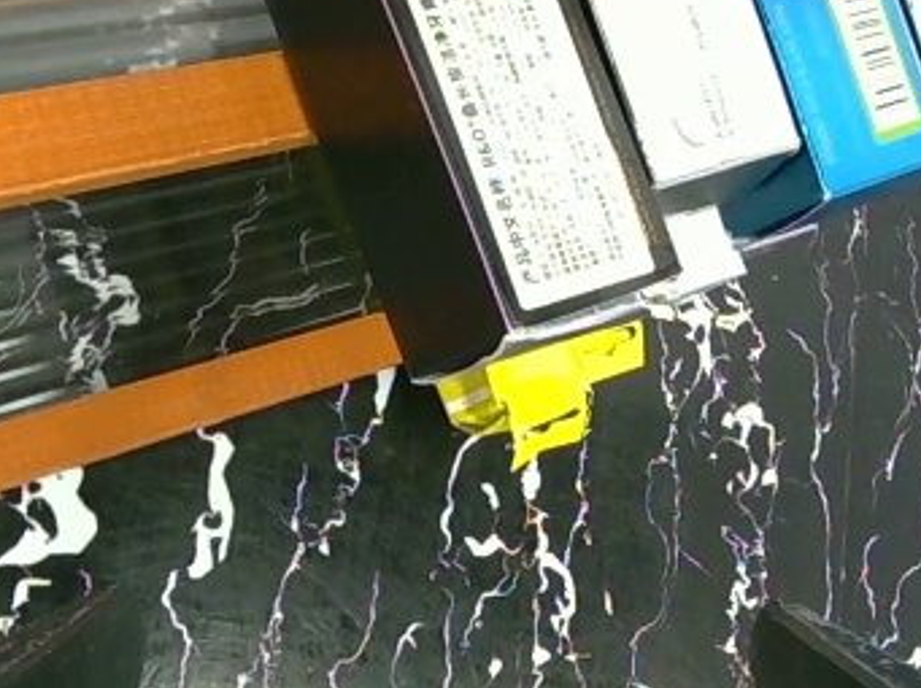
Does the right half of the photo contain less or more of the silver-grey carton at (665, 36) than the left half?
more
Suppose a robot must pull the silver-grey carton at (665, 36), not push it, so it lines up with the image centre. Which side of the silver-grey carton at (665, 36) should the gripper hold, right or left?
left
